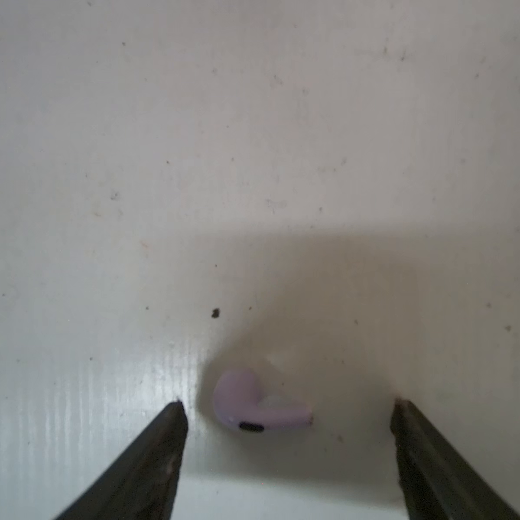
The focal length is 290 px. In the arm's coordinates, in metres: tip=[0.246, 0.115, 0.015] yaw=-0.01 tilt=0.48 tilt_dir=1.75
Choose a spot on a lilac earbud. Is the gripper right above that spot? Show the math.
Lilac earbud: at (244, 400)
Going straight down, the gripper lands at: (286, 407)
Error right in the picture ≈ -0.014 m
Error up in the picture ≈ 0.002 m
Picture right, in the arm's axes = (cos(yaw), sin(yaw)) = (cos(-0.01), sin(-0.01)) = (1.000, -0.010)
Picture up, in the arm's axes = (-sin(yaw), cos(yaw)) = (0.010, 1.000)
Move = error right * picture right + error up * picture up = -0.014 * (1.000, -0.010) + 0.002 * (0.010, 1.000) = (-0.014, 0.002) m
Goal = tip + move = (0.246, 0.115) + (-0.014, 0.002) = (0.232, 0.117) m
Distance to move = sqrt((-0.014)^2 + 0.002^2) = 0.014 m
Lined up (within 0.02 m)? 0.014 < 0.02, so yes
